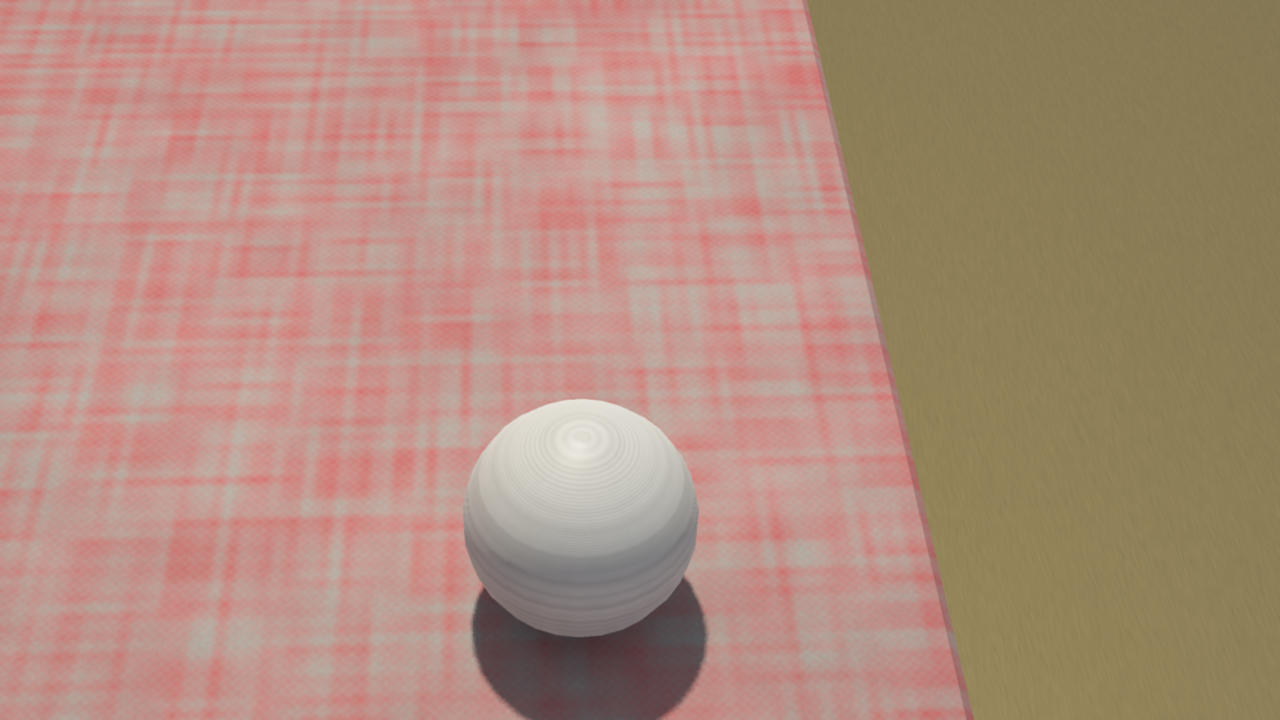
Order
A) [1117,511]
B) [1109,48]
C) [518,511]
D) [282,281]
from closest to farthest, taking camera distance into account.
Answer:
[518,511]
[282,281]
[1117,511]
[1109,48]

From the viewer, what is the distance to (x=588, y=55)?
0.45 m

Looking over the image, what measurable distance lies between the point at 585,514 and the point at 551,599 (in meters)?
0.02

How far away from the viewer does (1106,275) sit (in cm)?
134.2

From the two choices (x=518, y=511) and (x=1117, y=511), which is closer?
(x=518, y=511)

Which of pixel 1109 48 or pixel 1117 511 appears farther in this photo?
pixel 1109 48

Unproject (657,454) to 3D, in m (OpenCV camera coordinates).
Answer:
(0.003, 0.017, 0.297)

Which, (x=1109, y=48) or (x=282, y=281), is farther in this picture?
(x=1109, y=48)

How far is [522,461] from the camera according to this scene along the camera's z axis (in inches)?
11.51

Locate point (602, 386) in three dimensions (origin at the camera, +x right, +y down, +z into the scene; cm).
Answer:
(-0.8, 0.6, 36.2)

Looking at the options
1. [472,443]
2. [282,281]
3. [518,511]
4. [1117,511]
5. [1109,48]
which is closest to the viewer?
[518,511]

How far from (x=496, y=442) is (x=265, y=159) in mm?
144

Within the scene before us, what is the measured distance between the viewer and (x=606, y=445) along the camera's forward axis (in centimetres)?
29.3

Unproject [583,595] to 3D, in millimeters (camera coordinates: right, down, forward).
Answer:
(-10, 40, 290)

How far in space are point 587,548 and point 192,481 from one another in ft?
0.32

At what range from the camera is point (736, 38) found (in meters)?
0.46

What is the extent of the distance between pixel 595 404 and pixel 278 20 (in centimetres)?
20.2

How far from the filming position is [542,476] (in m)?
0.29

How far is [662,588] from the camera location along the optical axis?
29.8cm

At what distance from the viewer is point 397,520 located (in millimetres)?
334

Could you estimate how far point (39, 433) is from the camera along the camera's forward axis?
0.35m

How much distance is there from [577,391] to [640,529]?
76mm

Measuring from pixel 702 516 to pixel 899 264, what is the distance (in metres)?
1.03
